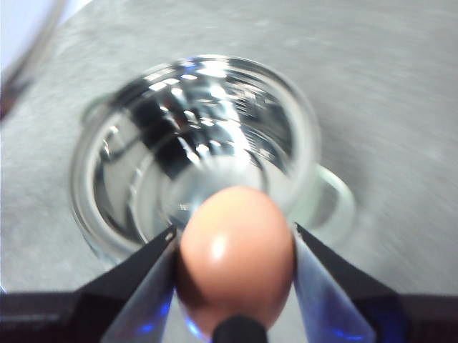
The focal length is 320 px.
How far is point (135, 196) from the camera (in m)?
0.394
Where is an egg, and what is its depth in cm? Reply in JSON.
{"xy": [236, 259], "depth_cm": 9.8}
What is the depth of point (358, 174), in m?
0.406
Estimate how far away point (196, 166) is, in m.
0.426
